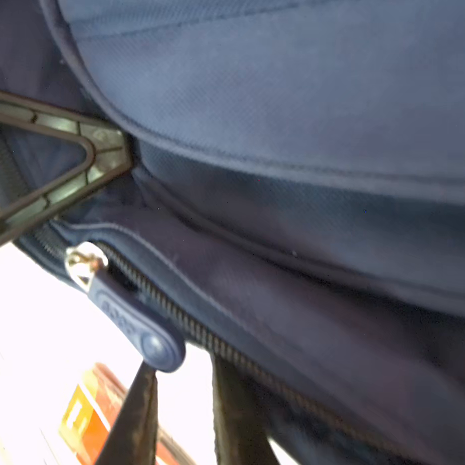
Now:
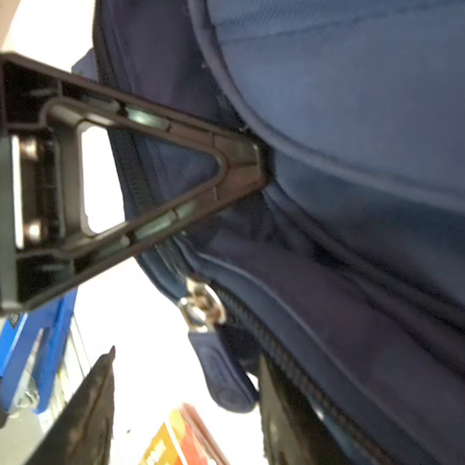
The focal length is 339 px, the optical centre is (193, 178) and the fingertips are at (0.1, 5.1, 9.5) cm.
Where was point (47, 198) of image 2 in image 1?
out of view
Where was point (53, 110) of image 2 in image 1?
out of view
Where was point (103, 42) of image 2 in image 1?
out of view
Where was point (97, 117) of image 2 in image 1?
out of view
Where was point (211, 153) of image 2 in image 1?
[78, 141]
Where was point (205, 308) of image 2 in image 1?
[88, 260]
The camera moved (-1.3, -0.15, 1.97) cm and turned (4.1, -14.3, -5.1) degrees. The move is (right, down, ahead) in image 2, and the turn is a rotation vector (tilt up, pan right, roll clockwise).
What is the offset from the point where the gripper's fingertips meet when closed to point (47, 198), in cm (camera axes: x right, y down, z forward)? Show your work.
In image 1: out of view, so can't triangulate
Depth ≈ 10.9 cm
Right of the camera = (x - centre x) * depth / focal length = (47 - 193) * 10.9 / 339 = -4.7 cm
Down from the camera = (y - centre y) * depth / focal length = (198 - 178) * 10.9 / 339 = 0.6 cm
From the fingertips = (right, down, depth) - fingertips = (-4.7, 0.6, 10.9) - (0.1, 5.1, 9.5) = (-4.8, -4.5, 1.4) cm
If I closed now, would that point be between the fingertips? no
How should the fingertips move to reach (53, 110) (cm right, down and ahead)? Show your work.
In image 1: out of view, so can't triangulate
Depth ≈ 10.6 cm
Right of the camera = (x - centre x) * depth / focal length = (53 - 193) * 10.6 / 339 = -4.4 cm
Down from the camera = (y - centre y) * depth / focal length = (110 - 178) * 10.6 / 339 = -2.1 cm
From the fingertips = (right, down, depth) - fingertips = (-4.4, -2.1, 10.6) - (0.1, 5.1, 9.5) = (-4.5, -7.2, 1.1) cm
If I closed now, would that point be between the fingertips? no
